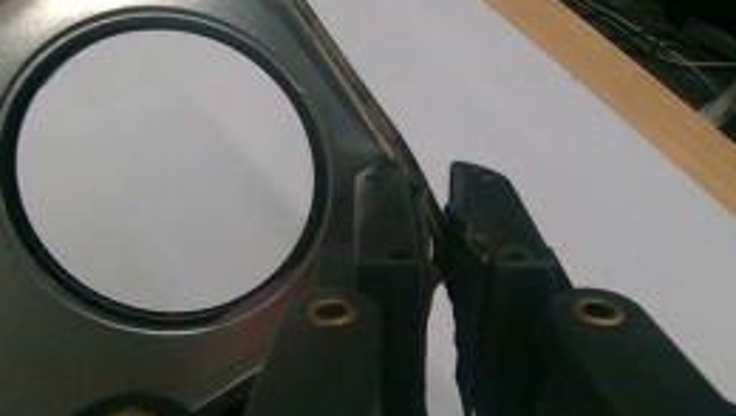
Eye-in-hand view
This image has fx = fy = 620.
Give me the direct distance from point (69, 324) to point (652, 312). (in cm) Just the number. 24.6
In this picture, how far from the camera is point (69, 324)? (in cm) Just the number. 12.8
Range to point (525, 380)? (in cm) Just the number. 8.2
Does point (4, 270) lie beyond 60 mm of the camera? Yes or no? yes
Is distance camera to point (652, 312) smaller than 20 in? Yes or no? yes
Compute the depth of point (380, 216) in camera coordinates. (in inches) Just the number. 3.6
